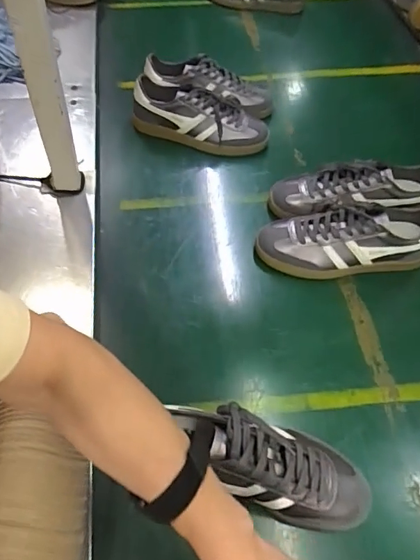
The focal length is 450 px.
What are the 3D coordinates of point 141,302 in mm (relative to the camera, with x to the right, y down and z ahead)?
(-105, 32, 681)

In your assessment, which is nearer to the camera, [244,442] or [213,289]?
[244,442]

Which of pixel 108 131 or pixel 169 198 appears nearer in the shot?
pixel 169 198

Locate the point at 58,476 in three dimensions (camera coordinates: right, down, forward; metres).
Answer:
(-0.131, 0.166, 0.397)

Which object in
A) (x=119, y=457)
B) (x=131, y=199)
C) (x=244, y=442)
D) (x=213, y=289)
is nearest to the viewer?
(x=119, y=457)

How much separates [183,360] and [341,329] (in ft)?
0.754

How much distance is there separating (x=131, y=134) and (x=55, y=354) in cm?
67.2

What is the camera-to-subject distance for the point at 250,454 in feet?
1.659

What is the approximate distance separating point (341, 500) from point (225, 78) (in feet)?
2.337

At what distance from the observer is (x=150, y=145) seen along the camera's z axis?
873 mm

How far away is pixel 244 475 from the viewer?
0.499m

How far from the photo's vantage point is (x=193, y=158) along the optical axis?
2.828 feet

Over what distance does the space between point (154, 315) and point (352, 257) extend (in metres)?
0.311

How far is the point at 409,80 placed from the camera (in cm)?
99.9

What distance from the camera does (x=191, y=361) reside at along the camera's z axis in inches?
25.61

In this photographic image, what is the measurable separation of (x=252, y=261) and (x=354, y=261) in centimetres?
15.5

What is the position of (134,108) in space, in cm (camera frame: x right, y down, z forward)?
(-14.9, -33.7, 85.3)

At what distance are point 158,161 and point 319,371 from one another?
1.553 ft

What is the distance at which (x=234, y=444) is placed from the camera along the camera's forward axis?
50.1 cm

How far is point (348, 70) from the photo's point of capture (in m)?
1.007

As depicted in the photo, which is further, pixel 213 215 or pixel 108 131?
pixel 108 131

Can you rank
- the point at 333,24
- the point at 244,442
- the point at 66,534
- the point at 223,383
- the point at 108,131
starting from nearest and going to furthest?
the point at 66,534
the point at 244,442
the point at 223,383
the point at 108,131
the point at 333,24

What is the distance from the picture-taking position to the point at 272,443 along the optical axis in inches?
20.69
